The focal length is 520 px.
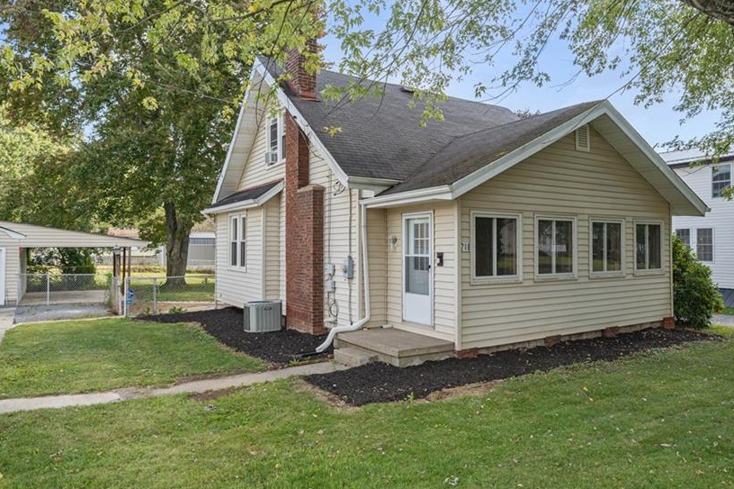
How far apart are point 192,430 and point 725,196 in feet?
35.3

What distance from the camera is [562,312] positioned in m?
9.85

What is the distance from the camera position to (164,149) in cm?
2446

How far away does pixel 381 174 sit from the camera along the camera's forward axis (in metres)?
10.00

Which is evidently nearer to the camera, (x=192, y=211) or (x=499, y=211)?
(x=499, y=211)

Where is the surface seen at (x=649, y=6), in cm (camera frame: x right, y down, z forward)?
(491, -412, 863)

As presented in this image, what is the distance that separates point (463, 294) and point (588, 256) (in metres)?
3.44

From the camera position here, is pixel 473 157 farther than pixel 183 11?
Yes

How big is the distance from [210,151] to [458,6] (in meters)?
20.3

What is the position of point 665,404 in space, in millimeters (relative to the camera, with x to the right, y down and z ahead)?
(3689, 1980, 6166)

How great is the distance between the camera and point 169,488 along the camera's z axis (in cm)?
426

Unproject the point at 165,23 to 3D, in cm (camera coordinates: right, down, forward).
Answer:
(-248, -272, 654)

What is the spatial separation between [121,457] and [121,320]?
36.4 feet

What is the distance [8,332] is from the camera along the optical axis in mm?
12745

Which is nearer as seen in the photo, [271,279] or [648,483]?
[648,483]

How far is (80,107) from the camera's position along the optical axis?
24.3 metres

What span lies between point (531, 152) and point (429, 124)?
4760 millimetres

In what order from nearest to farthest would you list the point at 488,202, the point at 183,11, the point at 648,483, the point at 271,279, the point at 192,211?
the point at 648,483
the point at 183,11
the point at 488,202
the point at 271,279
the point at 192,211

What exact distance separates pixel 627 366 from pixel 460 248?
11.1 ft

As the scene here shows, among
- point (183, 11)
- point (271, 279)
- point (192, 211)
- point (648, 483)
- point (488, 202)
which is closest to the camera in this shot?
point (648, 483)

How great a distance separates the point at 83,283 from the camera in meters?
25.3

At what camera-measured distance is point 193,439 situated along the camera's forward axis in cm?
541

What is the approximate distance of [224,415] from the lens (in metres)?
6.15
